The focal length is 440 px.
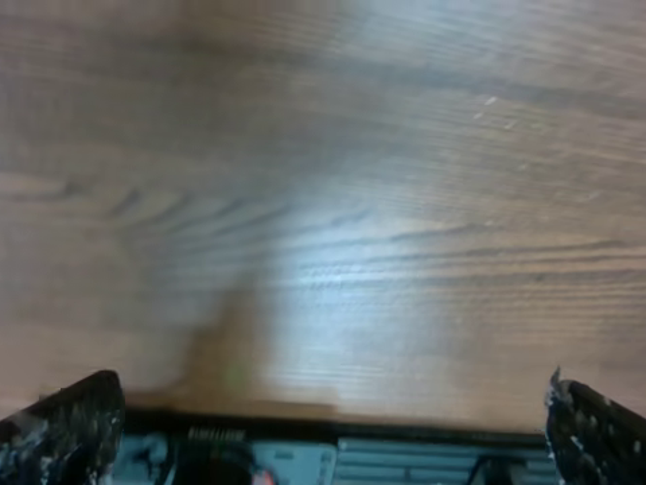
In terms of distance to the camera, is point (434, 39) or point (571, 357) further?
point (571, 357)

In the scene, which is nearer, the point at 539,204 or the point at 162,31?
the point at 162,31

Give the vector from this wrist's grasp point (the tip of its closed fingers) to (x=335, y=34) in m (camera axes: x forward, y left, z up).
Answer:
(0.134, -0.004, 0.143)

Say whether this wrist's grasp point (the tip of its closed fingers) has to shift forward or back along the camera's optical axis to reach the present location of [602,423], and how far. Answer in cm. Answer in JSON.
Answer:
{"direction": "back", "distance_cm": 2.1}

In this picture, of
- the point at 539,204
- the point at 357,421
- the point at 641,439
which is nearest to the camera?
the point at 641,439

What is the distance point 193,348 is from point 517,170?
0.266 m

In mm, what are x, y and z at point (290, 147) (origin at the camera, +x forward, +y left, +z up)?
(261, 19, 56)

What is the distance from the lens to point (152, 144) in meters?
0.261

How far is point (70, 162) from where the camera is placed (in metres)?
0.267

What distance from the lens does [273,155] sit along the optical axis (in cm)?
26.4

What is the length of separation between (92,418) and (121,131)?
0.211 meters

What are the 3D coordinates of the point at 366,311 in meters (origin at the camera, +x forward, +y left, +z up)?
(0.324, -0.033, -0.051)

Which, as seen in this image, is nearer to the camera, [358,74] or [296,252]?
[358,74]

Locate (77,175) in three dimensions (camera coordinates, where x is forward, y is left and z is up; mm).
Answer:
(271, 149, 41)

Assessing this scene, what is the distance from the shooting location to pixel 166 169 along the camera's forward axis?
10.57 inches

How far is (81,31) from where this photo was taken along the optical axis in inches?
9.09

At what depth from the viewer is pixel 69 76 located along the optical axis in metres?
0.242

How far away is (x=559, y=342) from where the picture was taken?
339mm

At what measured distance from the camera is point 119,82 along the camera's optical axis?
0.243 meters

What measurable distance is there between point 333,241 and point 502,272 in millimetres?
124

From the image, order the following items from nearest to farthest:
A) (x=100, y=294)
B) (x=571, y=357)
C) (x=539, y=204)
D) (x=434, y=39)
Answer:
(x=434, y=39), (x=539, y=204), (x=100, y=294), (x=571, y=357)

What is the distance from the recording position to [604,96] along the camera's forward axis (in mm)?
243

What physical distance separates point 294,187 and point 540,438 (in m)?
0.336

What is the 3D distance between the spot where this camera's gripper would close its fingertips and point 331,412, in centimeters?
30.9

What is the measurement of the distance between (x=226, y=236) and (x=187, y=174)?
1.86 inches

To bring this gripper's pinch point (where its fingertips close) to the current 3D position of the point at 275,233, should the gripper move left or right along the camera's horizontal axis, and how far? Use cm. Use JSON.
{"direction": "left", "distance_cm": 3.4}

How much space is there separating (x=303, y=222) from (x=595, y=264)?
0.209 meters
